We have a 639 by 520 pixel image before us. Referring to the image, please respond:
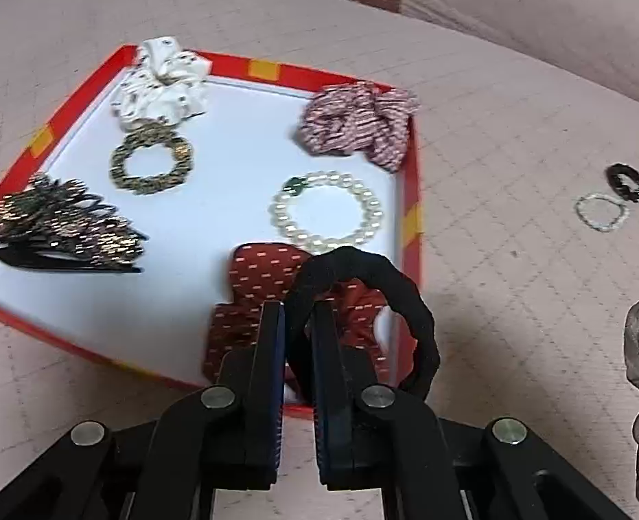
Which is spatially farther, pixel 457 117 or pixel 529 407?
pixel 457 117

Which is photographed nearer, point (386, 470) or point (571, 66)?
point (386, 470)

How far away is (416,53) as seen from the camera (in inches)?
16.81

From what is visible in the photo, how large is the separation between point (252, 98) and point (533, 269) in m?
0.258

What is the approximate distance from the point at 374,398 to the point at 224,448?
0.101ft

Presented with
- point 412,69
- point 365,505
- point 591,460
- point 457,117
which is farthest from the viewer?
point 412,69

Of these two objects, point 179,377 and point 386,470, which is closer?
point 386,470

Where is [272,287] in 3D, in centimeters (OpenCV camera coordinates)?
(-2.3, 1.4, 20.6)

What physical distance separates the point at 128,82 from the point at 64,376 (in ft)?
0.714

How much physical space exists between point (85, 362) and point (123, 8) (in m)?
0.428

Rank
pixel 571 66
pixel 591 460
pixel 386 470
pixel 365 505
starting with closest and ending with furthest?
1. pixel 386 470
2. pixel 365 505
3. pixel 591 460
4. pixel 571 66

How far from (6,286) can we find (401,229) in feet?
0.822

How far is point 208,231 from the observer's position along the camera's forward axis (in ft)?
0.815

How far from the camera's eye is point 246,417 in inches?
3.12

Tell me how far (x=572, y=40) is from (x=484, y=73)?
21.2cm

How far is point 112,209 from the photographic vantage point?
0.710ft

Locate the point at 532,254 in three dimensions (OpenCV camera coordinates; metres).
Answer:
(0.160, 0.000, 0.288)

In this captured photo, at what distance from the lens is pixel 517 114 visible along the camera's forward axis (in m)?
0.385

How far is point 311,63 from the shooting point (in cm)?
38.1

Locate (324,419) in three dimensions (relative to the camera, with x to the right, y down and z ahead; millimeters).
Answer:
(1, 31, 77)

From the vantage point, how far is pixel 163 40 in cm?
28.8

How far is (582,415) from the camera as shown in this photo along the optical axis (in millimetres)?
220

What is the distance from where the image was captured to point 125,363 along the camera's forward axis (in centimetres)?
18.1
